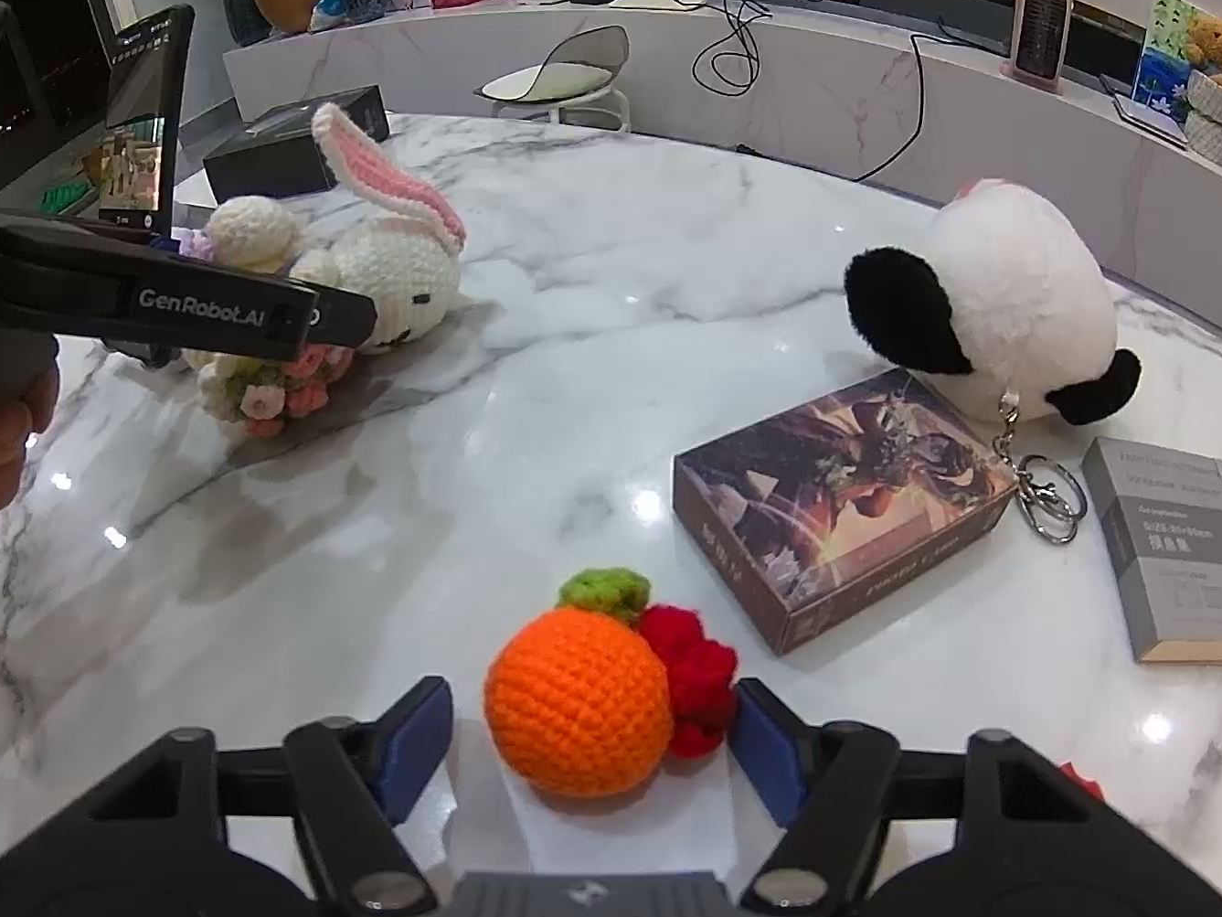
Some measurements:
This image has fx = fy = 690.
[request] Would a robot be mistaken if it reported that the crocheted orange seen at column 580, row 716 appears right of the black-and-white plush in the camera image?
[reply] Yes.
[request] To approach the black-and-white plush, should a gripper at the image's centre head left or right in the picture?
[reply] Right.
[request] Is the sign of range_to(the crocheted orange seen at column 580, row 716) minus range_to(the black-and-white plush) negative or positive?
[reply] Negative.
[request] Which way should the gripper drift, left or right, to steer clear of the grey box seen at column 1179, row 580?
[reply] Left.
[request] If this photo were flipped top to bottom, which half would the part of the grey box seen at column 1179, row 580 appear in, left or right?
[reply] Right.
